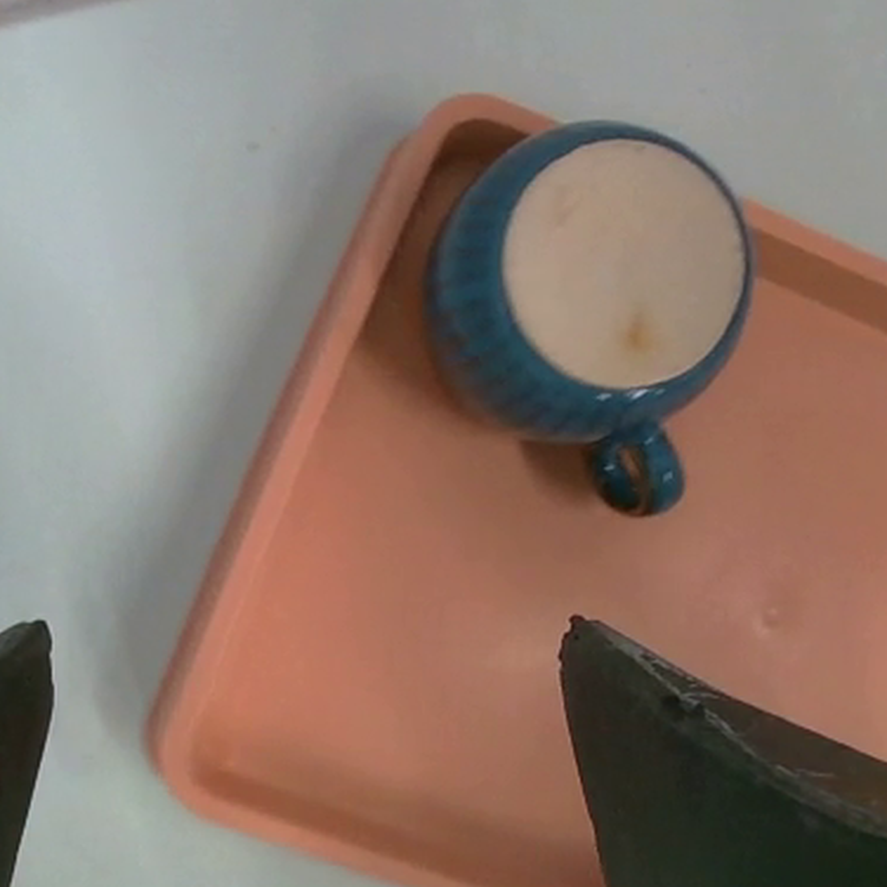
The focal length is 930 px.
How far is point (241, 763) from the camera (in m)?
0.27
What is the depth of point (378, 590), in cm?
27.9
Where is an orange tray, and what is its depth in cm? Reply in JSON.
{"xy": [857, 562], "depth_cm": 30.1}
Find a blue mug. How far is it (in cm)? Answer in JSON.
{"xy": [494, 366], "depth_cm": 23.5}
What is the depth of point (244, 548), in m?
0.26
